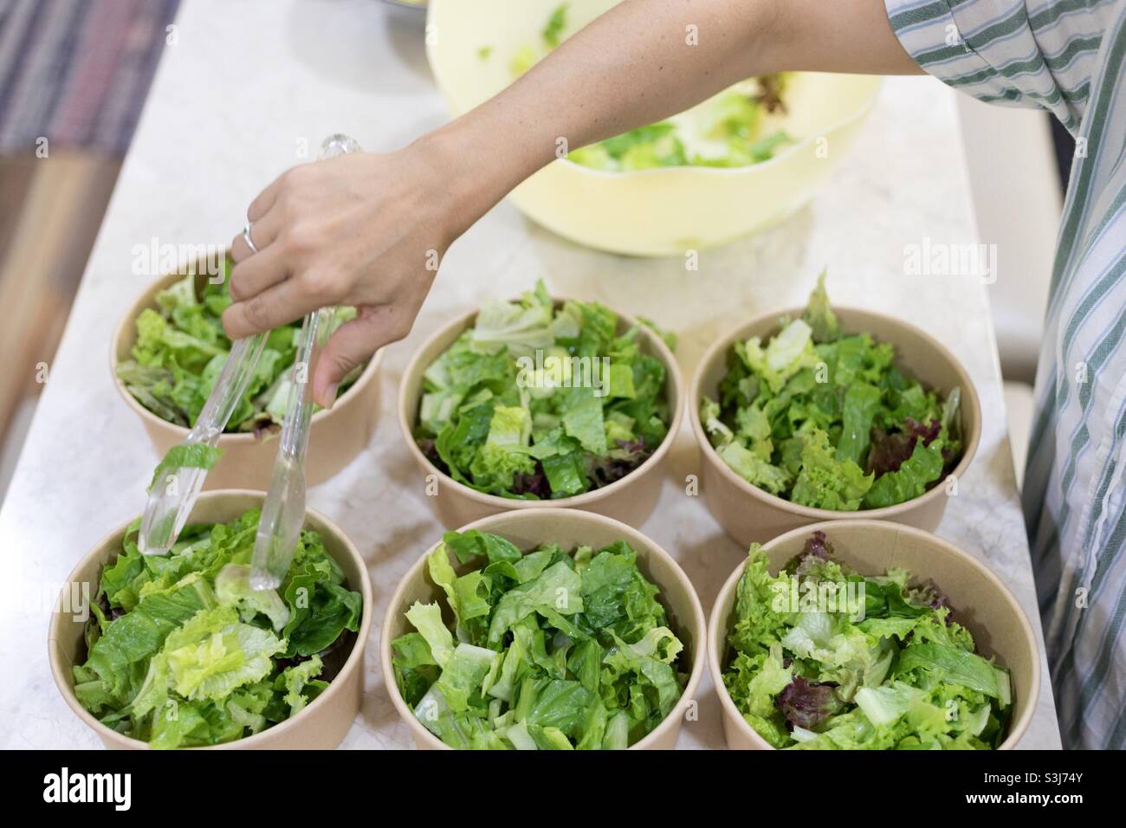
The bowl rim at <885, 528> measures 0.147 metres across.
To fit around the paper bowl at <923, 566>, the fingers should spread 0.146 metres.
